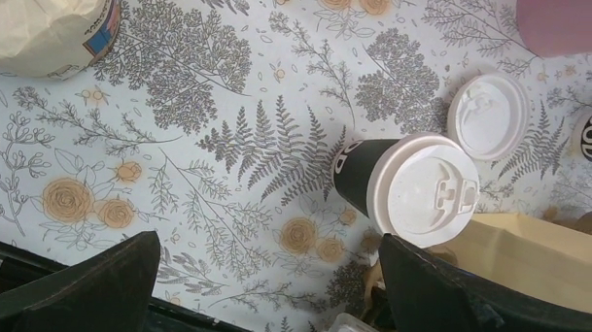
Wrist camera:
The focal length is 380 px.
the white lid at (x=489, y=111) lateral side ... right
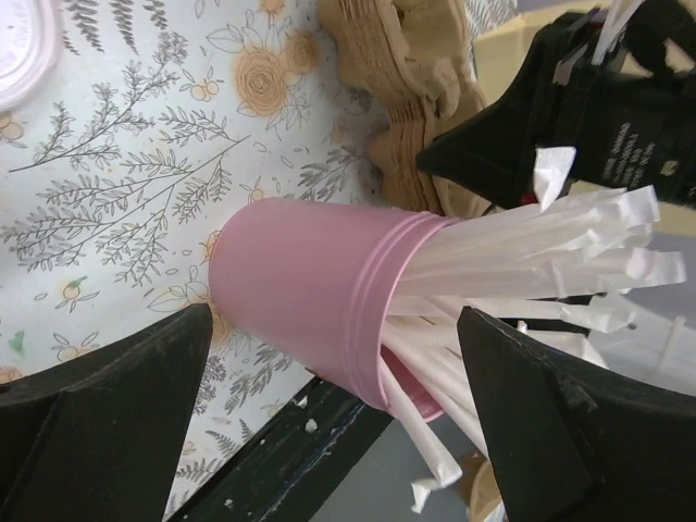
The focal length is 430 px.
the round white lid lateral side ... left
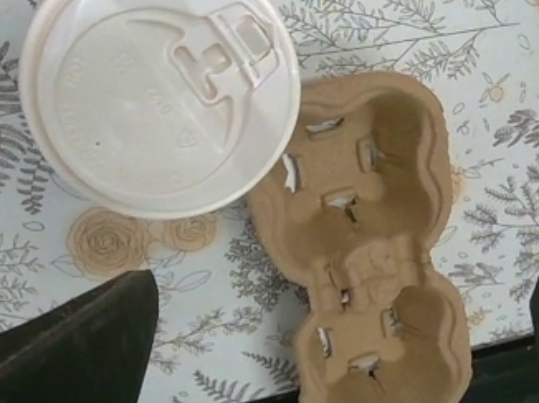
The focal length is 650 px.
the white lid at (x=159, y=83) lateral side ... left
